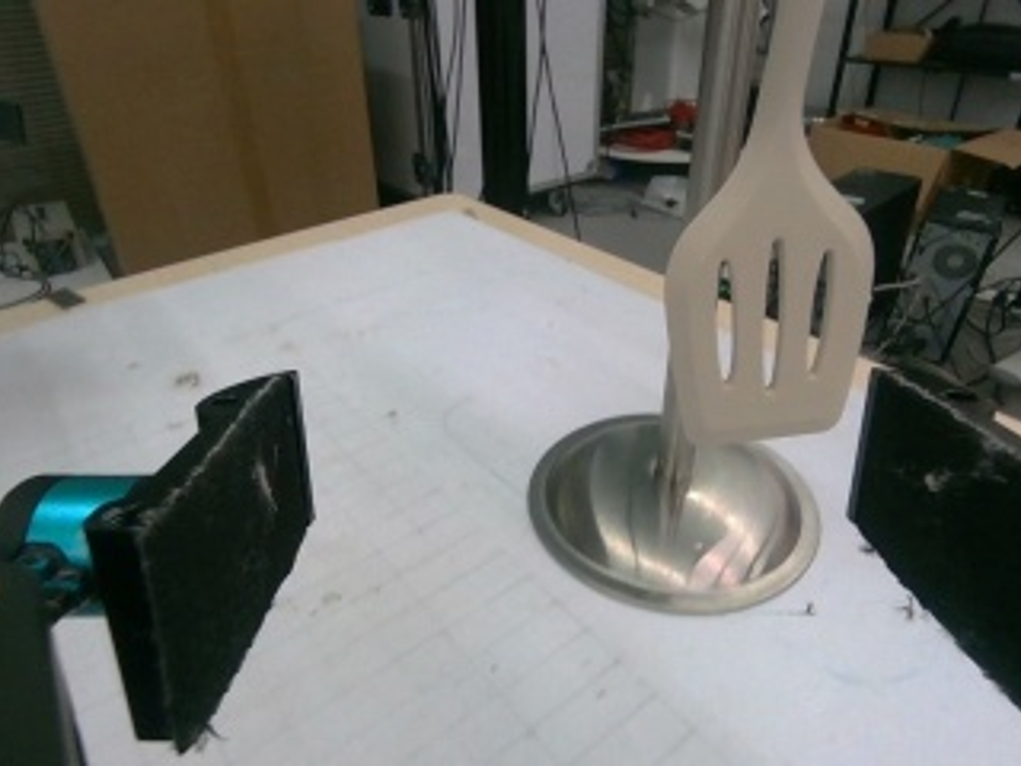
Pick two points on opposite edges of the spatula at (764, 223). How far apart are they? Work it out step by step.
Real span ≈ 5.1 cm
Endpoints: (690, 223), (863, 223)
Apparent span = 863 - 690 = 173 px
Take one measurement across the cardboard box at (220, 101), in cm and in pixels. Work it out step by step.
Real span ≈ 72.1 cm
Endpoints: (81, 138), (359, 66)
Apparent span = sqrt((359 - 81)^2 + (138 - 66)^2) = 287 px
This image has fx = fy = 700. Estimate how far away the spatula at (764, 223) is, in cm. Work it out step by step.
Distance = focal length * real span / apparent span = 700 * 5.1 / 173 = 20.6 cm
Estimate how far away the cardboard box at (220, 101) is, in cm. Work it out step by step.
Distance = focal length * real span / apparent span = 700 * 72.1 / 287 = 175.9 cm
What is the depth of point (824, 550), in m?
0.331
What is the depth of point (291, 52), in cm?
179.6
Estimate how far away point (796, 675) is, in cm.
27.6
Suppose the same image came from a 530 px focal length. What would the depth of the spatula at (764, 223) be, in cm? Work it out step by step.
Distance = focal length * real span / apparent span = 530 * 5.1 / 173 = 15.6 cm
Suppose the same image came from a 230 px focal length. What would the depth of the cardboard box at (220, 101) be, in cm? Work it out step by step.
Distance = focal length * real span / apparent span = 230 * 72.1 / 287 = 57.8 cm
